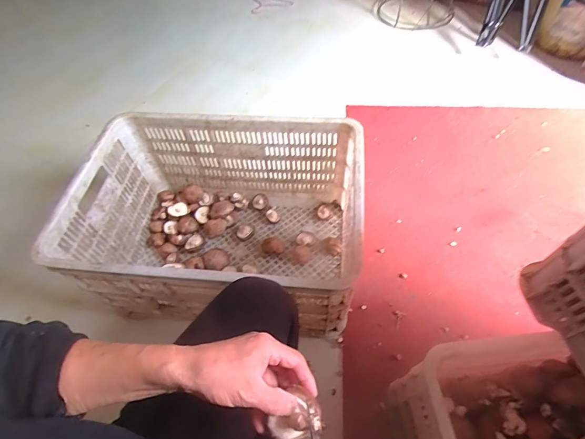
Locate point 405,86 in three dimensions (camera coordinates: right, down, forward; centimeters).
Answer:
(52.0, -61.5, 153.3)

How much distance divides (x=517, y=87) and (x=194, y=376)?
161.0 centimetres

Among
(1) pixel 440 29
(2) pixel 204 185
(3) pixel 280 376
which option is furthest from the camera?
(1) pixel 440 29

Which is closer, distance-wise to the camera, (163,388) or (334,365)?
(163,388)

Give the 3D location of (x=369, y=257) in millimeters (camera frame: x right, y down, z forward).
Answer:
(201, 100, 872)

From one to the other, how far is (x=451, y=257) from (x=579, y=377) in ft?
1.251

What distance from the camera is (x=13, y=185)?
1.203m

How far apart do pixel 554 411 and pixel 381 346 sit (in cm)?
31.6

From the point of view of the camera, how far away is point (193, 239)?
0.910 meters

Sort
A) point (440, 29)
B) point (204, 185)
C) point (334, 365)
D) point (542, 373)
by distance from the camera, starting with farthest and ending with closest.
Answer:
point (440, 29), point (204, 185), point (334, 365), point (542, 373)

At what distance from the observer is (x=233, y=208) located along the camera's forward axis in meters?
0.969

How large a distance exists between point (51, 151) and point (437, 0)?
162.6cm

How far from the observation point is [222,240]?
924 mm

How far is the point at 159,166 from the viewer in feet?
3.076

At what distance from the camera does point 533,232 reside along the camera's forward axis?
0.897m

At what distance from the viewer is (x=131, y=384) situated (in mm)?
308

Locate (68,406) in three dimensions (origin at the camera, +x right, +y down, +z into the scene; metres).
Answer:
(-0.206, 0.172, 0.306)

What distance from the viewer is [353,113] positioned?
45.72 inches

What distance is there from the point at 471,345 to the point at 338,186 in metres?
0.530

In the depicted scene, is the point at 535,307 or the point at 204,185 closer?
the point at 535,307

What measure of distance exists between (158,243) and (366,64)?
4.062 feet

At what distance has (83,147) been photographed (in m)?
1.238

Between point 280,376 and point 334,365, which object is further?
point 334,365
